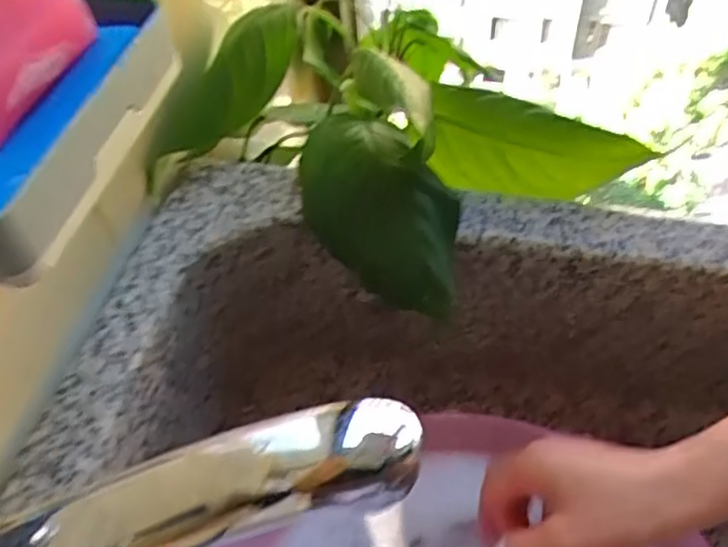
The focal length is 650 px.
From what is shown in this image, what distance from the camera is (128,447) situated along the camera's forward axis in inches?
14.24

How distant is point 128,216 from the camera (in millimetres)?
418

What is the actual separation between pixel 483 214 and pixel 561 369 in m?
0.148

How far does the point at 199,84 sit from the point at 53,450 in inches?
9.79

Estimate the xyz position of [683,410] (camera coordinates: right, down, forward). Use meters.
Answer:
(0.242, 0.103, 0.486)

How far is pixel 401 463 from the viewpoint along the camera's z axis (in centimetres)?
17.1

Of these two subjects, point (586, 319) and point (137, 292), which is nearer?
point (137, 292)

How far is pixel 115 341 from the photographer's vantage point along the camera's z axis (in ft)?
1.219

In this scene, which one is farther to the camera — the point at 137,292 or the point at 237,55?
the point at 237,55

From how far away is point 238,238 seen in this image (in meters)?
0.423

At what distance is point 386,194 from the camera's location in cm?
41.4

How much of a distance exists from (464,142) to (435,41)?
0.184 meters

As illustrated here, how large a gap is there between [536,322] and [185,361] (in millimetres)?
239

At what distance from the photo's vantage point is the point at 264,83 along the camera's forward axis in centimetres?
45.4

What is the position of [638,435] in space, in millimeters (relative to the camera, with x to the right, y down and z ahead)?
(219, 129, 514)

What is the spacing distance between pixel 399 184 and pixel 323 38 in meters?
0.335

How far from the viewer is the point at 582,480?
0.333 meters

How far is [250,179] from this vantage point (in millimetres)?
442

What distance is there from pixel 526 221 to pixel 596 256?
48 mm

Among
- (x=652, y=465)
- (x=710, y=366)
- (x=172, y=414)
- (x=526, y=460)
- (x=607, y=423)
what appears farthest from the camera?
(x=607, y=423)

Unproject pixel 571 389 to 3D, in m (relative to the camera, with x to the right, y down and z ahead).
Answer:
(0.160, 0.089, 0.499)

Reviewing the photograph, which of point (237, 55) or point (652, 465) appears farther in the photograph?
point (237, 55)

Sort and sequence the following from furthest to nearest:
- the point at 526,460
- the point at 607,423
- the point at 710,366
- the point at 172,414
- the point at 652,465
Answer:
the point at 607,423, the point at 710,366, the point at 172,414, the point at 526,460, the point at 652,465
